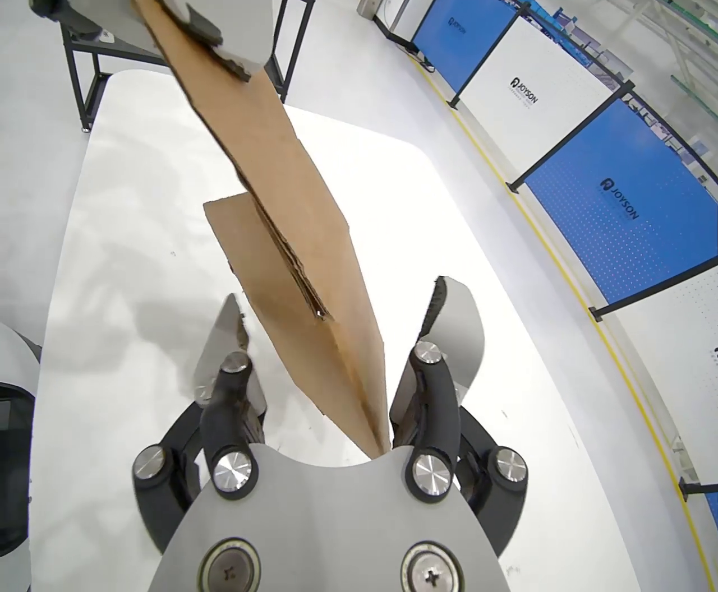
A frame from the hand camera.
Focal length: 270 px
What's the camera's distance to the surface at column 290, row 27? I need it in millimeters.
The surface at column 290, row 27 has a depth from the camera of 2181 millimeters.
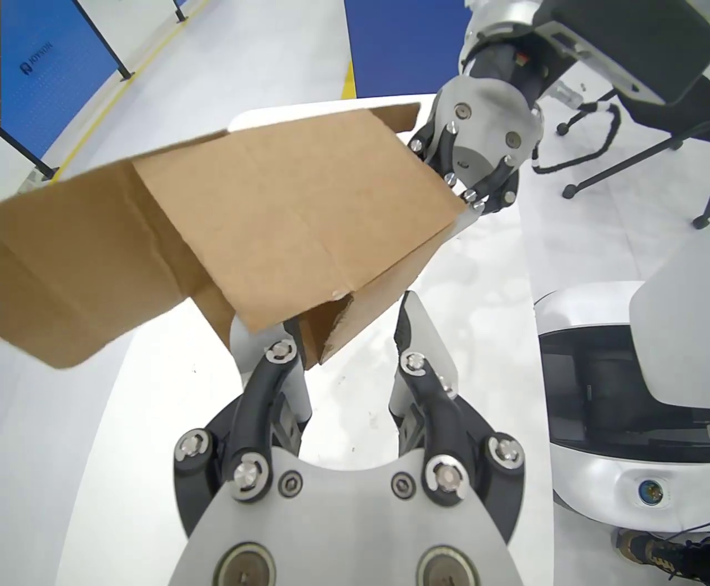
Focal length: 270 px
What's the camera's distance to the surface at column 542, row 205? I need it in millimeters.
The surface at column 542, row 205 has a depth from the camera of 1166 millimeters.
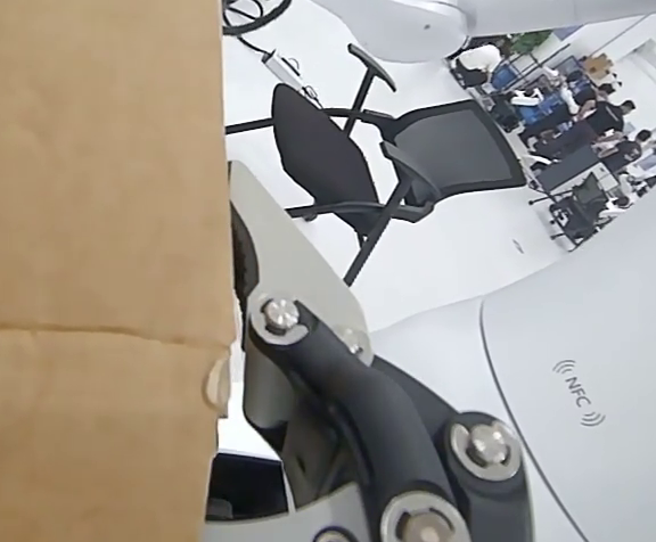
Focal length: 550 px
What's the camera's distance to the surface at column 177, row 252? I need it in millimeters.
The surface at column 177, row 252 has a depth from the camera of 69 millimeters.
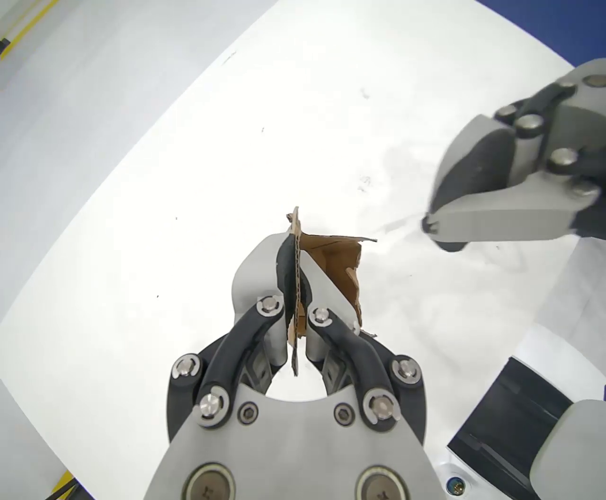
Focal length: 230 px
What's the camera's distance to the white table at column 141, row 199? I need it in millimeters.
The white table at column 141, row 199 has a depth from the camera of 325 millimeters.
